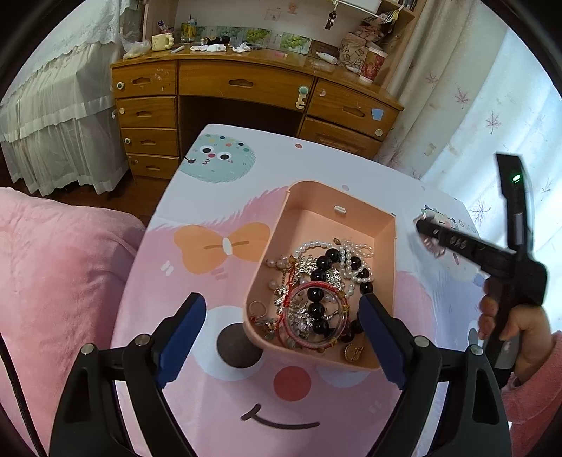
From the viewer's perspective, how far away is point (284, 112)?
2.284 ft

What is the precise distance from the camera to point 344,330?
179 millimetres

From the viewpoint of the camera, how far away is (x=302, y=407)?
0.481ft

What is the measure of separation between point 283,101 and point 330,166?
1.582 ft

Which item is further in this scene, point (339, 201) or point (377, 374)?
point (339, 201)

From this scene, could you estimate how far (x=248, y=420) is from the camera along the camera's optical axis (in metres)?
0.132

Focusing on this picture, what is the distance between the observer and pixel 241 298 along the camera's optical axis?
193 mm

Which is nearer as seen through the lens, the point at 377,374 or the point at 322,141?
the point at 377,374

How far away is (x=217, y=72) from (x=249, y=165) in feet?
1.833

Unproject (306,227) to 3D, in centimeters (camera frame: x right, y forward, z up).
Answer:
(3.1, 25.2, 1.3)

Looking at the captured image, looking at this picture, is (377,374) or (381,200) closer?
(377,374)

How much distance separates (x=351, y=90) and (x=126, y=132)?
0.967 m

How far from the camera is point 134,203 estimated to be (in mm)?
951

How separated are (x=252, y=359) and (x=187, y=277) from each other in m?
0.097

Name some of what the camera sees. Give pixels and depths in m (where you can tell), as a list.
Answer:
- pink blanket [60,281]
- wooden desk [246,84]: 0.602 m
- pink tray [338,201]: 0.242 m

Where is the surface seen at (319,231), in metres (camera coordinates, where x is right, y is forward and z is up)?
(0.047, 0.254, 0.009)

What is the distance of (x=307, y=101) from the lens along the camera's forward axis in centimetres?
64.4

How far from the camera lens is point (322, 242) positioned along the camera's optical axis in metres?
0.241
